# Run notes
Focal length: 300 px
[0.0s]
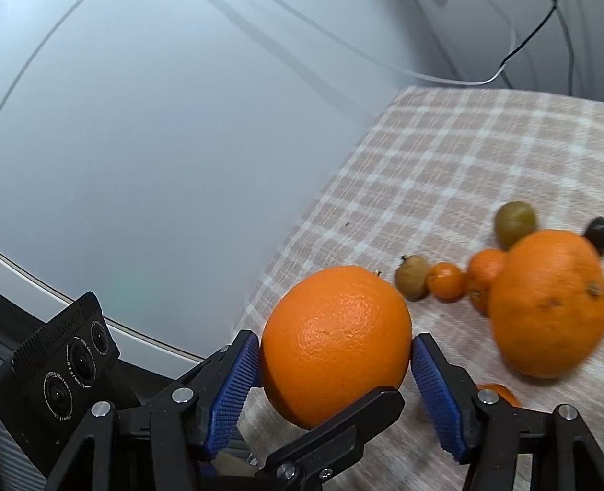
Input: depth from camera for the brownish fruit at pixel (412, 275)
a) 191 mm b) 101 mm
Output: a)
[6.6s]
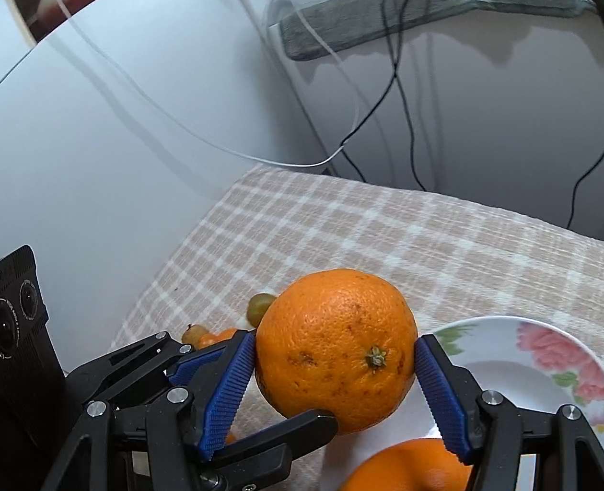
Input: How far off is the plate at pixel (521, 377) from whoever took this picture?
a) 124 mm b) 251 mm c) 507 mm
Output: a)
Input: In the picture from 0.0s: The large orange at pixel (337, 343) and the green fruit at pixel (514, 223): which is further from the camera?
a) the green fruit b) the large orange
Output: a)
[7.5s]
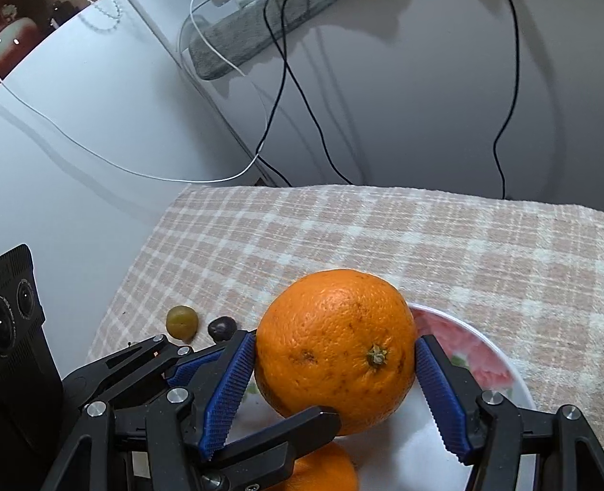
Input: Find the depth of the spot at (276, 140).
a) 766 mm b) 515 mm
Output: b)
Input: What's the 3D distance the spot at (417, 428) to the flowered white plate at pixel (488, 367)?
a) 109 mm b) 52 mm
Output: b)
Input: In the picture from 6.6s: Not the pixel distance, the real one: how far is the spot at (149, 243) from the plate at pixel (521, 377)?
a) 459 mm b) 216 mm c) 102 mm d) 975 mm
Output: a)
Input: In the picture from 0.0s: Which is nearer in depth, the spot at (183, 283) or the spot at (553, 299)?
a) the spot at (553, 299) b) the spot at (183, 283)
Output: a)
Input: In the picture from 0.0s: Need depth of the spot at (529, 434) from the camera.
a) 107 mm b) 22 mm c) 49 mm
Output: c)
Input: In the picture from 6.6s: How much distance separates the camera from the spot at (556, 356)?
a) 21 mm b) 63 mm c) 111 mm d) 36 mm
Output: c)
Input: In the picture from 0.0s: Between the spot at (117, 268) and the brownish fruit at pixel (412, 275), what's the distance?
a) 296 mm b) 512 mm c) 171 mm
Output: a)
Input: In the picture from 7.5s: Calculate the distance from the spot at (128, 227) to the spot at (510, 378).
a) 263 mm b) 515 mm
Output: b)
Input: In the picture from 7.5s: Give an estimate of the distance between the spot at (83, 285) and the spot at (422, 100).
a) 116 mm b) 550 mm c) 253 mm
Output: b)
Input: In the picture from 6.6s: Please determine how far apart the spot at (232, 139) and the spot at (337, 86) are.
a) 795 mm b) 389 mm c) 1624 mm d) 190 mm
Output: d)
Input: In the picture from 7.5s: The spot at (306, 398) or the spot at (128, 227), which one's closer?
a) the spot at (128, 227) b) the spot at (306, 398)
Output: b)
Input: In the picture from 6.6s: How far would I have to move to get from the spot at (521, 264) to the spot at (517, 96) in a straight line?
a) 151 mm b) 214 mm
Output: b)
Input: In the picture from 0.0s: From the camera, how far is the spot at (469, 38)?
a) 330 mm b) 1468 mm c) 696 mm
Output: a)
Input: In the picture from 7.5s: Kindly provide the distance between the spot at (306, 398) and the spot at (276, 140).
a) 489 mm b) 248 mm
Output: a)
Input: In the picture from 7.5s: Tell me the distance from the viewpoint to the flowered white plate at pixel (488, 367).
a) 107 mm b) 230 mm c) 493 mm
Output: a)
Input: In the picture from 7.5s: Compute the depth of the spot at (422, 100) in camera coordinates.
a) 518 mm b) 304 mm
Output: b)
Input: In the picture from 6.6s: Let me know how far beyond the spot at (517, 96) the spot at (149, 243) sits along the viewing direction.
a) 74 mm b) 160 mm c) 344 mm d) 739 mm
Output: b)
